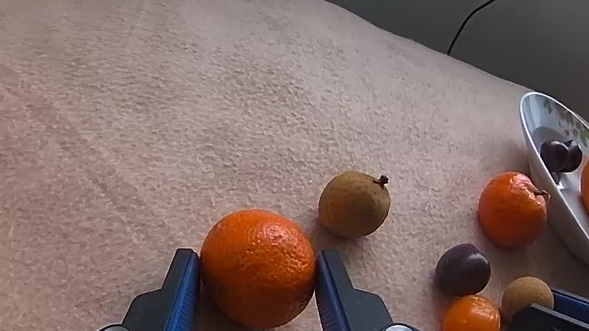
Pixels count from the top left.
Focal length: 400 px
[request] In terms of the image's left and right, which way does the orange at (256, 257) go to reach the brown fruit at (354, 201)?
[reply] Right.
[request] With respect to the image's vertical axis, is the orange at (256, 257) displaced down or up from the brown fruit at (354, 201)?
[reply] Down.
[request] Is the orange at (256, 257) narrow enough for a parallel gripper with a 0.019 metres stroke? (yes/no)
[reply] No.
